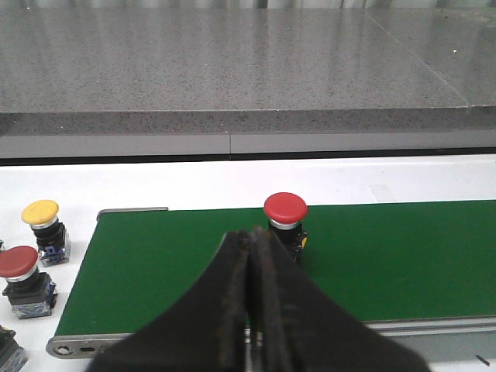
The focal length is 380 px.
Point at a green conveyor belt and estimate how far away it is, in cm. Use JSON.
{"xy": [408, 260], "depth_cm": 37.9}
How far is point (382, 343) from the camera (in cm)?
6.0
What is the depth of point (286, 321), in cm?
6.6
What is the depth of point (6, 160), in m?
0.62
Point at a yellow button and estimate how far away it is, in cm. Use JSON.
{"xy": [40, 212], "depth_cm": 42.4}
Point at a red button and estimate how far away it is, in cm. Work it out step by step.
Position in the image: (287, 208)
Endpoints: (267, 199), (304, 217)
Size in pixels = sqrt((304 - 267)^2 + (217 - 199)^2) = 41 px
Real size: about 3.7 cm
Depth = focal length * real size / size in pixels = 380 * 3.7 / 41 = 34.3 cm
